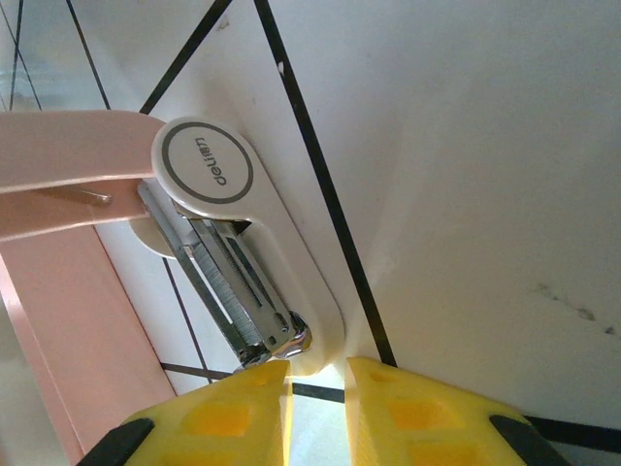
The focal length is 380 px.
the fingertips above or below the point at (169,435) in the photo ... above
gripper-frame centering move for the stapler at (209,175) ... 0.024 m to the left, 0.048 m up
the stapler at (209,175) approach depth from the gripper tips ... 0.011 m
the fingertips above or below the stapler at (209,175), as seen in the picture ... below
